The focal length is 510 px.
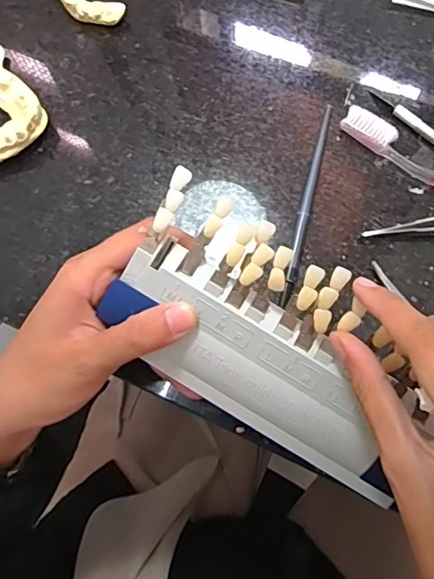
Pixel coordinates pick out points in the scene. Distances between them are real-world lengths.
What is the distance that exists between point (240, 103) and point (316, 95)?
0.182ft

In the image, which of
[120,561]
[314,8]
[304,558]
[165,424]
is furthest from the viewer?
[165,424]

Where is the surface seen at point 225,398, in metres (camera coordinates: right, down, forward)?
(0.005, 0.053, 0.266)

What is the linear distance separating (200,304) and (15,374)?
0.311 feet

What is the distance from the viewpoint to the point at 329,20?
35.9 centimetres

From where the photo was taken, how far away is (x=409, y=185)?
326mm

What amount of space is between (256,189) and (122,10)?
174 millimetres

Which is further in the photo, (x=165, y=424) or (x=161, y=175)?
(x=165, y=424)

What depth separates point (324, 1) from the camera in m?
0.364

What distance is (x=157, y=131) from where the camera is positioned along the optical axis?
346 millimetres

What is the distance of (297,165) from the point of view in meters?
0.335

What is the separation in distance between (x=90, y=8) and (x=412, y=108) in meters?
0.246

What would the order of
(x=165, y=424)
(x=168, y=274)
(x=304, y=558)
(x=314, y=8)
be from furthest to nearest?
(x=165, y=424), (x=304, y=558), (x=314, y=8), (x=168, y=274)

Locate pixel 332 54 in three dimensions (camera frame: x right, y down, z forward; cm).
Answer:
(8.5, -17.5, 35.3)

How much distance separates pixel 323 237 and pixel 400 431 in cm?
14.3

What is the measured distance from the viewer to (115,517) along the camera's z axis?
1.503ft

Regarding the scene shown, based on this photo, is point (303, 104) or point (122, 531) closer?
point (303, 104)

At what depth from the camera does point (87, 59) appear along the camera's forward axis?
364 millimetres

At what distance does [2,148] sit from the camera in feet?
1.091

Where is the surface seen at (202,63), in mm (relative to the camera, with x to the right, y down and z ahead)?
(-11, -164, 355)

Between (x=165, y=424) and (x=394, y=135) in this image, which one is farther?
(x=165, y=424)

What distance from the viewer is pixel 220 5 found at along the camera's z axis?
0.367m

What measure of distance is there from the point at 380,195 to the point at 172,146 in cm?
14.5
